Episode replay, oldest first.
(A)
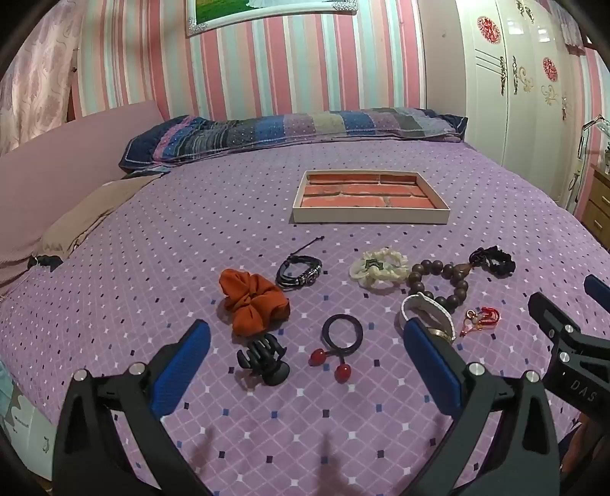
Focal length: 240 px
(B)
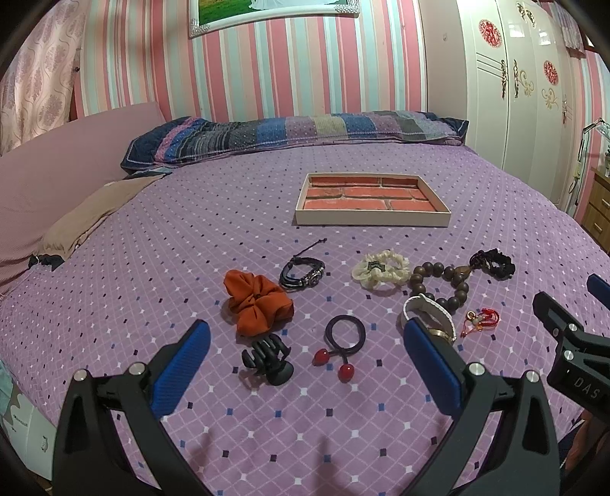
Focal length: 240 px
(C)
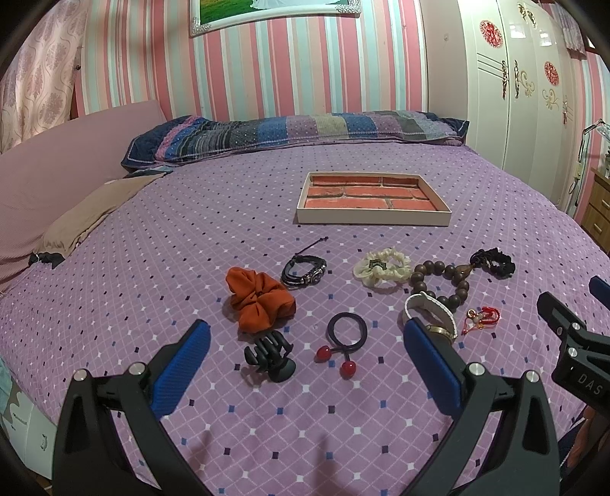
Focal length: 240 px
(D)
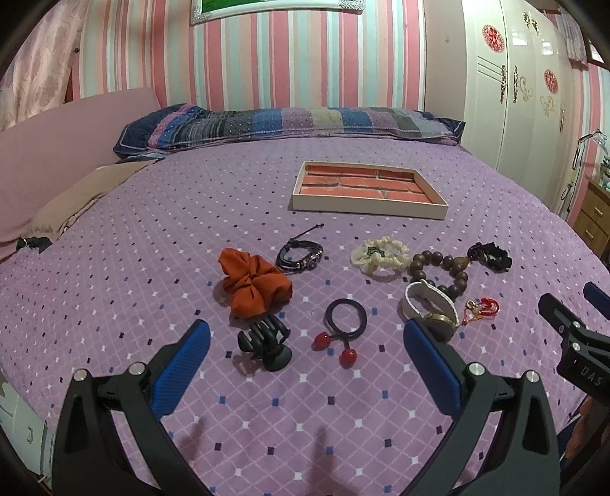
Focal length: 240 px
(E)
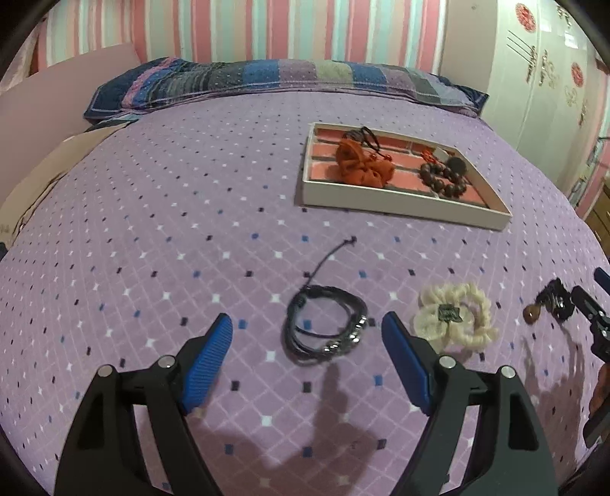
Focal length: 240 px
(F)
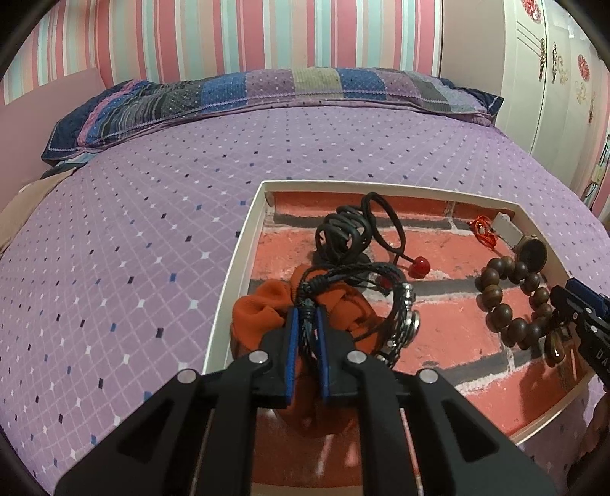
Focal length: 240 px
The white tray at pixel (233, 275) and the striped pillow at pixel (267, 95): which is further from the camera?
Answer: The striped pillow.
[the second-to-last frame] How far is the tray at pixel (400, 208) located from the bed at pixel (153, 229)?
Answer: Approx. 32.1 centimeters.
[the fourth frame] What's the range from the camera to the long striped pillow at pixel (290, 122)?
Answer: Approx. 112.5 centimeters.
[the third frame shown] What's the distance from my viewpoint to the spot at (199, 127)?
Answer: Approx. 142.4 centimeters.
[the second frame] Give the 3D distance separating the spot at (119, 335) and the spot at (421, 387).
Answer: Approx. 41.7 centimeters.
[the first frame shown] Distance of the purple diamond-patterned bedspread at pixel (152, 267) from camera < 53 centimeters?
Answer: Yep.
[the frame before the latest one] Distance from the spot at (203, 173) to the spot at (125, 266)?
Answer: Approx. 20.6 centimeters.
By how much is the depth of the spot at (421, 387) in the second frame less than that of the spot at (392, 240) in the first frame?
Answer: 21.0 centimeters.
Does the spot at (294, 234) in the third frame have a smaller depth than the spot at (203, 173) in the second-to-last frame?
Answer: Nope.
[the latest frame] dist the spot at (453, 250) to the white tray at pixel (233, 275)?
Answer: Approx. 20.0 centimeters.
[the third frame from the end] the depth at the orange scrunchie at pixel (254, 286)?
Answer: Approx. 25.0 centimeters.
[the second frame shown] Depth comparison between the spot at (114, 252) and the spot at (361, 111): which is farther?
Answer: The spot at (361, 111).
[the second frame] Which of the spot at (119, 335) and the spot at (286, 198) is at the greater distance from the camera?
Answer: The spot at (286, 198).
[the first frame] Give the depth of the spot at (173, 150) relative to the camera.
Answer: Approx. 118.1 centimeters.
